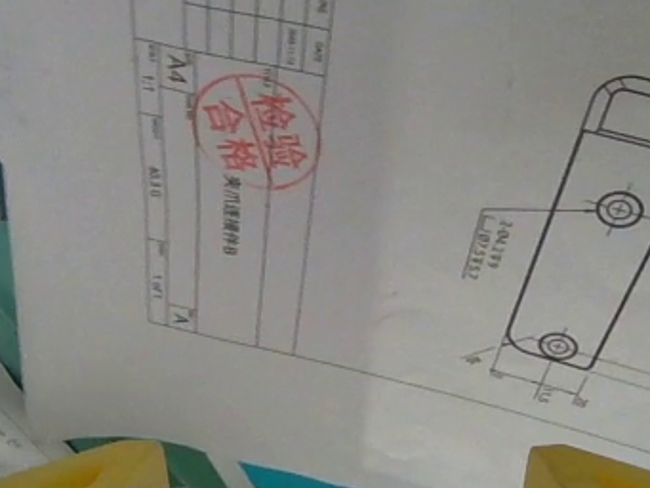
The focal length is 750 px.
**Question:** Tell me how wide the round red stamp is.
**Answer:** 1.0 inches

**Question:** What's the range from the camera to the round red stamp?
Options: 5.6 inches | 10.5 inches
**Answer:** 5.6 inches

